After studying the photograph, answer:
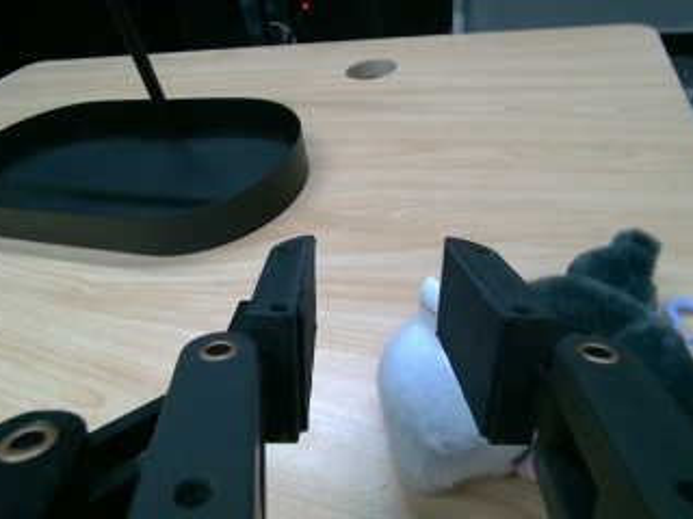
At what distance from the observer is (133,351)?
0.232 meters

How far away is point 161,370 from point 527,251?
0.625 feet

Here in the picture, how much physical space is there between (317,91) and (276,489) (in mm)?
362

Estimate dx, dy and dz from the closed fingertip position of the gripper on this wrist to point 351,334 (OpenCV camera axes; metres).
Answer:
(-0.004, 0.026, 0.107)

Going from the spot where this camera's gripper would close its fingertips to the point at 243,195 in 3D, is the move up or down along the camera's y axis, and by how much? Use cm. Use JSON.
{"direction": "up", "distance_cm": 4.6}

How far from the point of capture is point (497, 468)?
15.5 cm

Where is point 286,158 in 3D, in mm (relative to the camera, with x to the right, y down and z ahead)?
(-37, -63, 293)

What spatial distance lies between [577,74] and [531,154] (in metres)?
0.131

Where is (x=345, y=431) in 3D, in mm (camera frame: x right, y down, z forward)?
(0, 68, 184)

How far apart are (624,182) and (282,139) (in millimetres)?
236

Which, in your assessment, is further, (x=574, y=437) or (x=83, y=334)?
(x=83, y=334)

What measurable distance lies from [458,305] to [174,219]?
211mm

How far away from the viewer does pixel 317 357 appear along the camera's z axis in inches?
8.39

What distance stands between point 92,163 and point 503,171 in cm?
33.3

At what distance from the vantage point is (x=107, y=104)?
1.367 ft

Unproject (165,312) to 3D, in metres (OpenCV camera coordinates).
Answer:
(-0.097, 0.028, 0.249)

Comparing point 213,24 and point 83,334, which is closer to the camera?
point 83,334

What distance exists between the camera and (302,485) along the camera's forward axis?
0.171 meters

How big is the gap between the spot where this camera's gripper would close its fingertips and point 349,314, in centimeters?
11.8

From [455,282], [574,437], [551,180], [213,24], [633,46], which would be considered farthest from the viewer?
[213,24]

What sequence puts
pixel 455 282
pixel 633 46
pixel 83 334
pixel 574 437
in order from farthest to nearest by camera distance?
pixel 633 46
pixel 83 334
pixel 455 282
pixel 574 437

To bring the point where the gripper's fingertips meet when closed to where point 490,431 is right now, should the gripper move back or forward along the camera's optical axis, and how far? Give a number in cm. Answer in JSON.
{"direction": "back", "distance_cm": 3.1}

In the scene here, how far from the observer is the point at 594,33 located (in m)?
0.446

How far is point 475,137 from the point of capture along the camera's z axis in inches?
13.21

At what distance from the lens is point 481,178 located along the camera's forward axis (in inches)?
11.69

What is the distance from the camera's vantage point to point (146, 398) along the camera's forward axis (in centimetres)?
20.9

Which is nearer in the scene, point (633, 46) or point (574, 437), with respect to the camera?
point (574, 437)
